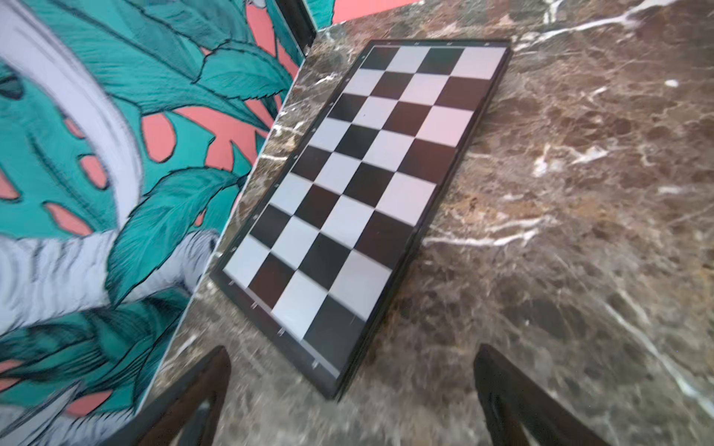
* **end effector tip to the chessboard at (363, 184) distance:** 13 cm
